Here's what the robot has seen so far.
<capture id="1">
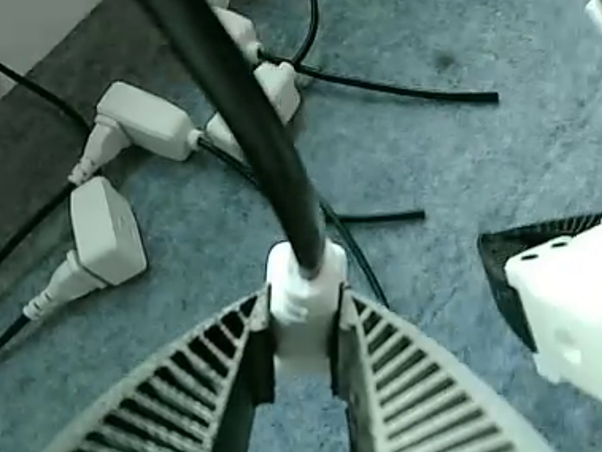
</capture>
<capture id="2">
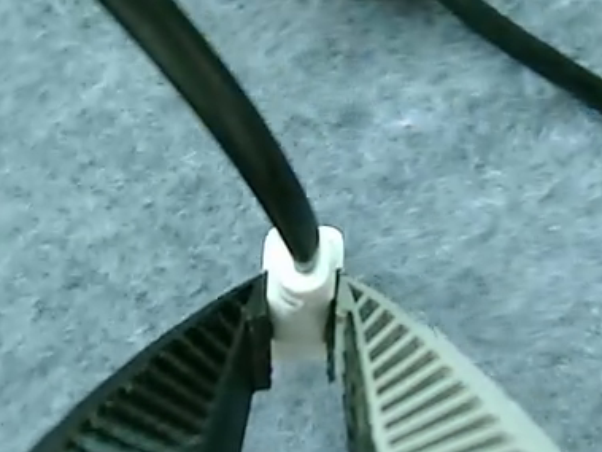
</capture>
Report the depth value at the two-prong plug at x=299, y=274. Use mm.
121
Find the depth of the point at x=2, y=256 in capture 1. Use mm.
377
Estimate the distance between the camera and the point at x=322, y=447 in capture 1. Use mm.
294
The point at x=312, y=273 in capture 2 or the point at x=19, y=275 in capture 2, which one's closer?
point at x=312, y=273 in capture 2
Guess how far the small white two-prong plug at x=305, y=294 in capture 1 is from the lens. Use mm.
123
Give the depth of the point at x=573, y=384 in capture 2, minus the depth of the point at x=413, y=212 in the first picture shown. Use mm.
-186
